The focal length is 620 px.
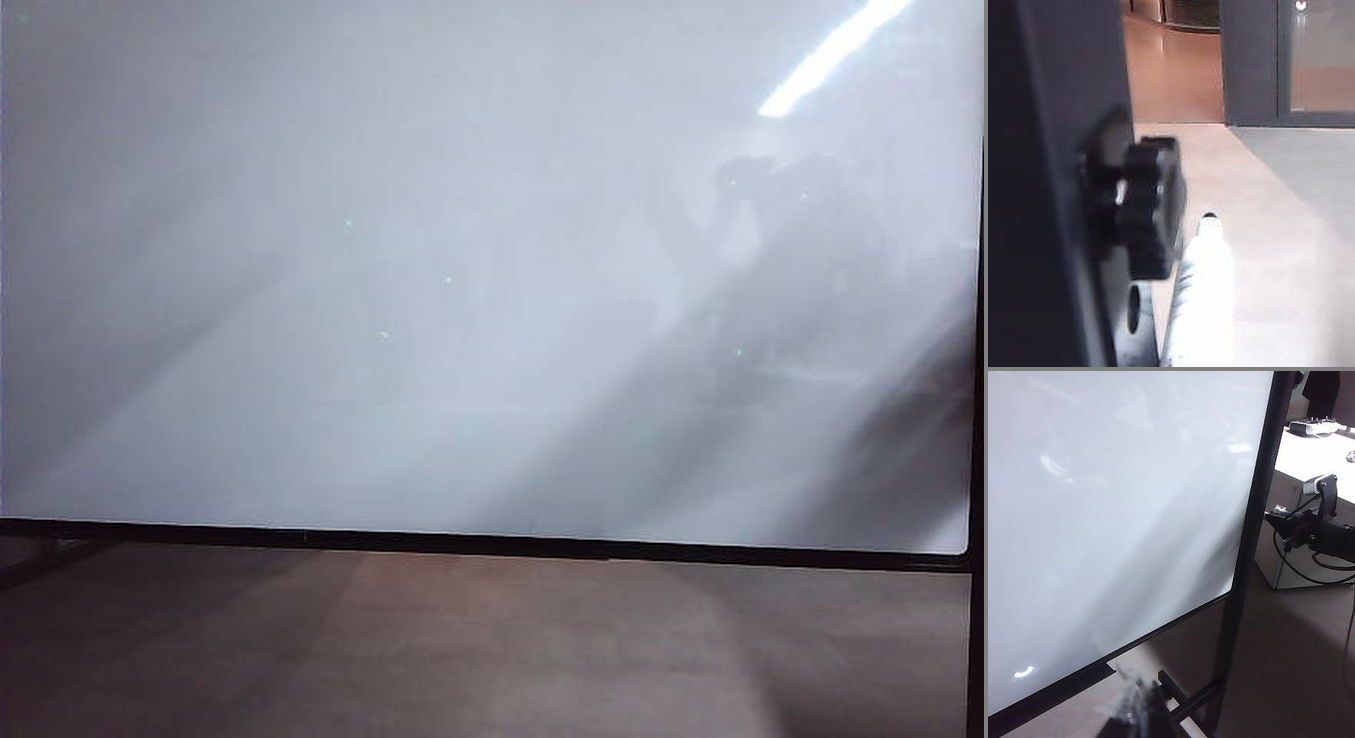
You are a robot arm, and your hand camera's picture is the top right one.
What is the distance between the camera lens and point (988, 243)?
0.091 meters

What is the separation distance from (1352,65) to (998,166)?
2762 millimetres

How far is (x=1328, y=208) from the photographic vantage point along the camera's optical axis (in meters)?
2.070

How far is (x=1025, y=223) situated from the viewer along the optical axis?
0.289ft

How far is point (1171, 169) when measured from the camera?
103 millimetres

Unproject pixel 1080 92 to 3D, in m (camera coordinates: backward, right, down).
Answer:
(-0.093, -0.013, -0.013)

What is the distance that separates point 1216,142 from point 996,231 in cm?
267.5

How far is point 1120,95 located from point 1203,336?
0.173 ft

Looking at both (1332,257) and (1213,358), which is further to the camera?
(1332,257)

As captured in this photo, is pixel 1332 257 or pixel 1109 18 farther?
pixel 1332 257

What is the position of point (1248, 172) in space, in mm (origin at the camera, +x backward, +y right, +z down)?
(-2406, 297, -43)

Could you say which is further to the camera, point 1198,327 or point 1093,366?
point 1198,327

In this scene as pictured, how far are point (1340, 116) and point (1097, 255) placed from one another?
109.98 inches

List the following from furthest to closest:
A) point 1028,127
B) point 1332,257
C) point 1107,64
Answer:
point 1332,257
point 1107,64
point 1028,127

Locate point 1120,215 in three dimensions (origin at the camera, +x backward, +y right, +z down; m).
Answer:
(-0.096, -0.008, 0.005)

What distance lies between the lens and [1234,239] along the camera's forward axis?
1.923 m

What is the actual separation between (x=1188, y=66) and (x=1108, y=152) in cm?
313.1

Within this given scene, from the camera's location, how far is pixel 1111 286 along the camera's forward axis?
100mm

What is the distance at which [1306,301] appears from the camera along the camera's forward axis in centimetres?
158.1

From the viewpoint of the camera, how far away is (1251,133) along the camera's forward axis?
2834mm

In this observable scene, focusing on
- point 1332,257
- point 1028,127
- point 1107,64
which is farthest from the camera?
point 1332,257

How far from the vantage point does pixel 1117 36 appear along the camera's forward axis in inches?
4.39

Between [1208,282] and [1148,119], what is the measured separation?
2.993m
